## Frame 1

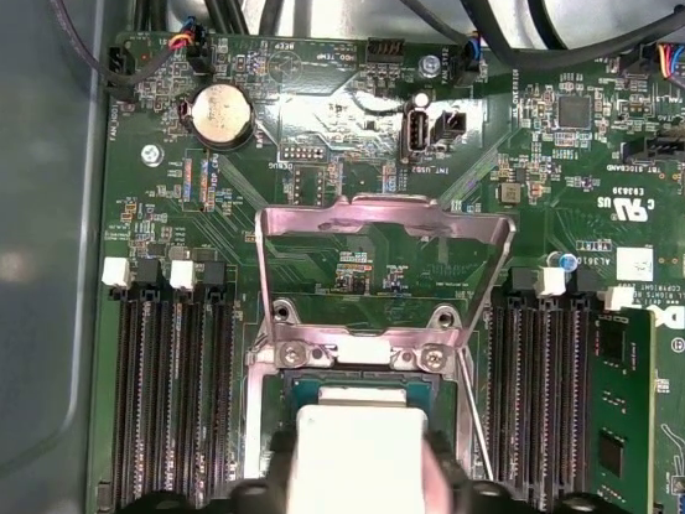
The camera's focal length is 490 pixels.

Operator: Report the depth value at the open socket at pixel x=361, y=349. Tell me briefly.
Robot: Somewhere near 0.161 metres.
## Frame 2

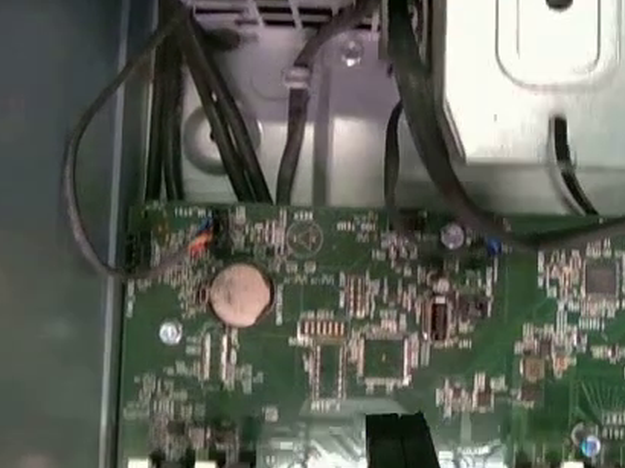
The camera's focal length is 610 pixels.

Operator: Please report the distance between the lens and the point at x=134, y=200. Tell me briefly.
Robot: The camera is 0.216 metres from the point at x=134, y=200.
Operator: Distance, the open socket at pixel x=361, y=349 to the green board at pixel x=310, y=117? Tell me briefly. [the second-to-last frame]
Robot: About 0.081 metres apart.
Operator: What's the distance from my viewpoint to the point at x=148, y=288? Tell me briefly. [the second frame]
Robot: It's 0.212 metres away.
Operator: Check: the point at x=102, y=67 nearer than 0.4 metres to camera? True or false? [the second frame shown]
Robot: True.
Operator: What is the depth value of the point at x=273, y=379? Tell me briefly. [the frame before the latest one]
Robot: 0.164 metres.
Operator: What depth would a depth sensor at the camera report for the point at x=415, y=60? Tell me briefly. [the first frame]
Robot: Depth: 0.171 metres.
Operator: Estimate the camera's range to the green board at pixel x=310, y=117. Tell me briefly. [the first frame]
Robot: Approximately 0.169 metres.
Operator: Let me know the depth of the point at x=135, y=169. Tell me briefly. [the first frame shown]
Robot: Roughly 0.166 metres.
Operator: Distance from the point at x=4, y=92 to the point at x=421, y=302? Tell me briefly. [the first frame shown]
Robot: They're about 0.134 metres apart.
